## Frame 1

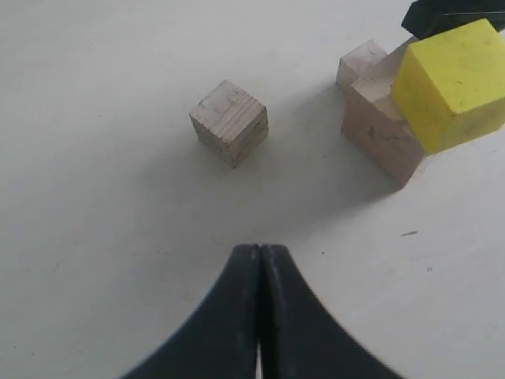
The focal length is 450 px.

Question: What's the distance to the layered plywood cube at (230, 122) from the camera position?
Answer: 393mm

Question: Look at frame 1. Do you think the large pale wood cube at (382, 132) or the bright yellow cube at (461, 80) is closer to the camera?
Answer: the bright yellow cube

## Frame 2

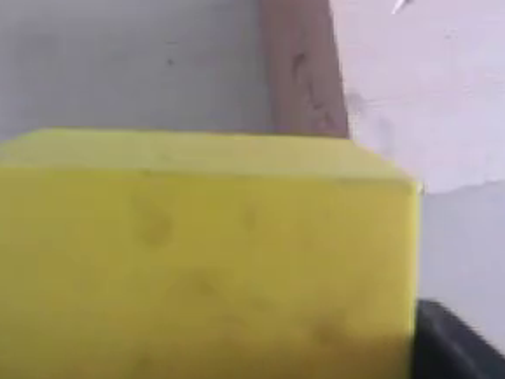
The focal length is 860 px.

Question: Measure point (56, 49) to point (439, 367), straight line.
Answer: 235mm

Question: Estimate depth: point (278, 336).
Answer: 113mm

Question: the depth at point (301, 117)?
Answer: 293mm

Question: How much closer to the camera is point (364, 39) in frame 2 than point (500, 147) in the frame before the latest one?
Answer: 166mm

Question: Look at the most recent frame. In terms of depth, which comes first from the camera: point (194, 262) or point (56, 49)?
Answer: point (194, 262)

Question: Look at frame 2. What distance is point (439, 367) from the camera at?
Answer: 104mm

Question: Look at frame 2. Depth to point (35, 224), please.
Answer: 108mm

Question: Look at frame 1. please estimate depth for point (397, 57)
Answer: 362mm

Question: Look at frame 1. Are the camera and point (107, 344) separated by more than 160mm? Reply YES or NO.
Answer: YES

